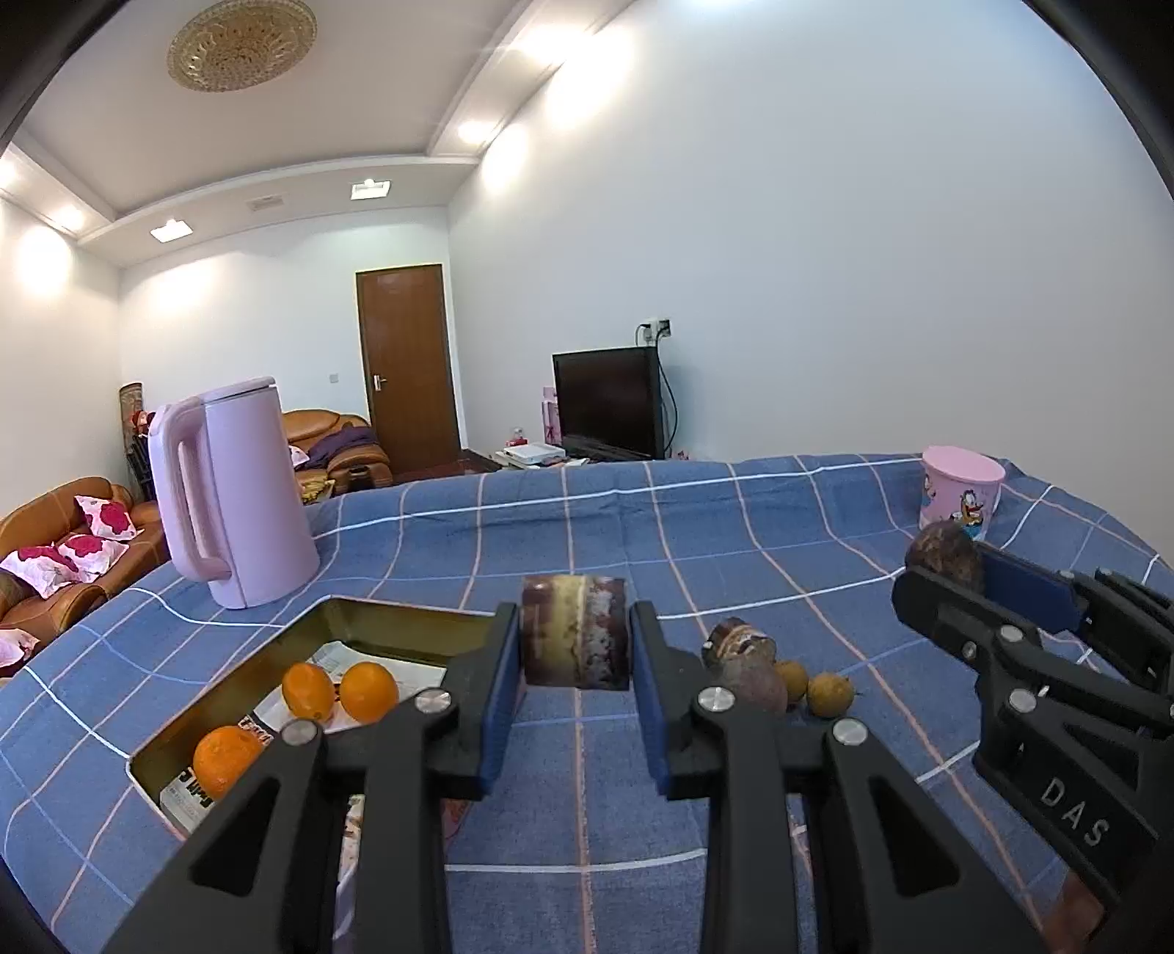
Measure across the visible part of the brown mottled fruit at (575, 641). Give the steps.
Physical size ≈ 3.0 cm
Endpoints: (575, 688), (577, 575)
Size in pixels = √((577 - 575)² + (688 - 575)²) = 113 px
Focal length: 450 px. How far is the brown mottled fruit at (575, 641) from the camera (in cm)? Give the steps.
Depth = focal length × physical size / size in pixels = 450 × 3.0 / 113 = 11.9 cm
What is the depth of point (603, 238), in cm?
185.3
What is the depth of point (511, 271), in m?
2.769
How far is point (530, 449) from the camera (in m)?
2.347
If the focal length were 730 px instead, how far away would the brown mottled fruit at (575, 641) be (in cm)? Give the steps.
Depth = focal length × physical size / size in pixels = 730 × 3.0 / 113 = 19.4 cm
